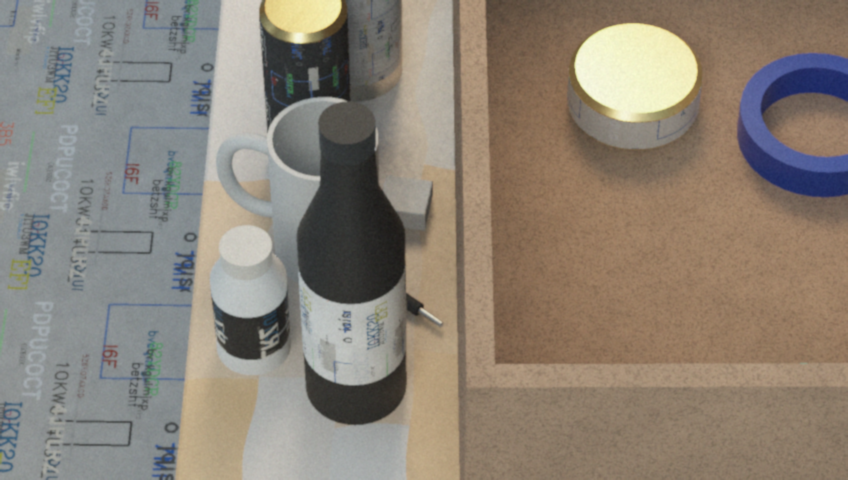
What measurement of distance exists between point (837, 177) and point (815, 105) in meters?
0.079

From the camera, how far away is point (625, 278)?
1.557 meters

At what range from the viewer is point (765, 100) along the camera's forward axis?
1.634 m

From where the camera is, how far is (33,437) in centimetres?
260.3

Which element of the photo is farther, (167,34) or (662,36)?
(167,34)

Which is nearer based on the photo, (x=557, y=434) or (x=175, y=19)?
(x=557, y=434)

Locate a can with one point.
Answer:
(634, 86)

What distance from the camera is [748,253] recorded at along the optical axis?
156.9cm

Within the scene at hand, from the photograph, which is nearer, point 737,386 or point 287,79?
point 737,386

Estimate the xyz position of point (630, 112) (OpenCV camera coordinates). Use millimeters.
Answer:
(129, -80, 1596)

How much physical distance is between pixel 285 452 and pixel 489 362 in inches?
10.46

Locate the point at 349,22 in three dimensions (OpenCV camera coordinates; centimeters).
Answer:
(-4.7, -13.6, 159.7)

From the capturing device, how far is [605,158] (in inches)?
63.72

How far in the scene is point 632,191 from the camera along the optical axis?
1.601 metres

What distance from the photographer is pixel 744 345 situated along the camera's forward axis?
1525mm

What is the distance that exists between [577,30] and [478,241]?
1.393 feet

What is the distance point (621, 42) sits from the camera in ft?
5.362

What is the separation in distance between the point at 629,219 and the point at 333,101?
0.207 m
